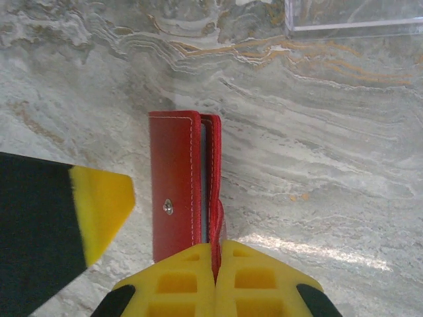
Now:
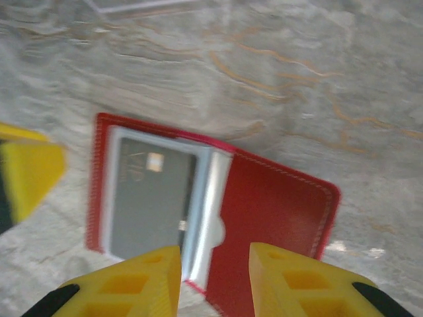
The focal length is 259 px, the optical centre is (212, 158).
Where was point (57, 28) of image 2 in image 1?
[222, 44]
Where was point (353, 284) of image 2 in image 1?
on the gripper
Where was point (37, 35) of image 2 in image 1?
[193, 50]
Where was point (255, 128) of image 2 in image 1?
out of view
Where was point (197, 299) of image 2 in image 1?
out of view
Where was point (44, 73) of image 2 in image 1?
[196, 91]
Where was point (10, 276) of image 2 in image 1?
hidden
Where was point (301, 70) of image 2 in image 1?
out of view
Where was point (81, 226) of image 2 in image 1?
hidden
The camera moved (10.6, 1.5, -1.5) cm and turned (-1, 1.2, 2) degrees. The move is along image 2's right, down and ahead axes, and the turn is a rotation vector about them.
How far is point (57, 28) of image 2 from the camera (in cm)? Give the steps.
In image 1: (222, 44)
Lens distortion: small
Without the rotation = (222, 44) rotated by (1, -1.2, -2) degrees = (213, 38)
Parallax in x = 213 - 57 = 156 px
Pixels from centre = 213 - 212 = 1 px
Depth = (focal length * move right - pixels from centre * move ahead) / parallax = (259 * 10.6 - 1 * (-1.5)) / 156 = (2745.4 - (-1.5)) / 156 = 2746.9 / 156 = 17.6 cm
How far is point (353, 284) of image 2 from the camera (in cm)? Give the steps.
In image 1: it moves with the camera, so can't triangulate
Depth ~ 6.2 cm
